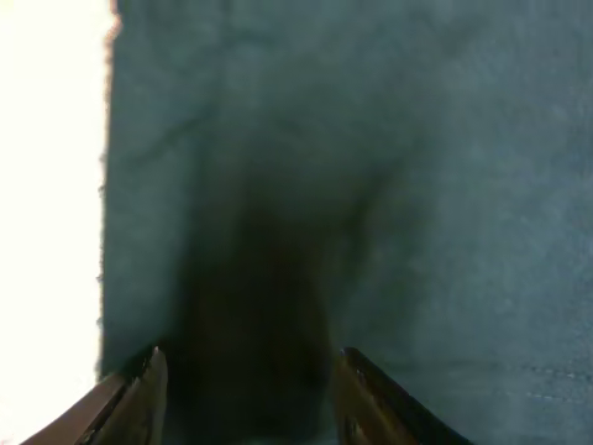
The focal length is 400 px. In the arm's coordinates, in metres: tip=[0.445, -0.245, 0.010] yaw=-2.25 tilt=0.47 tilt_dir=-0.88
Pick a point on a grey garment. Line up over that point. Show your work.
Grey garment: at (441, 115)
Where the gripper would land: (242, 355)
Error right in the picture ≈ 0.054 m
Error up in the picture ≈ 0.065 m
Picture right, in the arm's axes = (cos(yaw), sin(yaw)) = (cos(-2.25), sin(-2.25)) = (-0.628, -0.778)
Picture up, in the arm's axes = (-sin(yaw), cos(yaw)) = (0.778, -0.628)
Move = error right * picture right + error up * picture up = 0.054 * (-0.628, -0.778) + 0.065 * (0.778, -0.628) = (0.017, -0.083) m
Goal = tip + move = (0.445, -0.245) + (0.017, -0.083) = (0.462, -0.328) m
Length of the move = sqrt(0.017^2 + (-0.083)^2) = 0.085 m
Lined up already (within 0.02 m)? 0.085 >= 0.02, so no
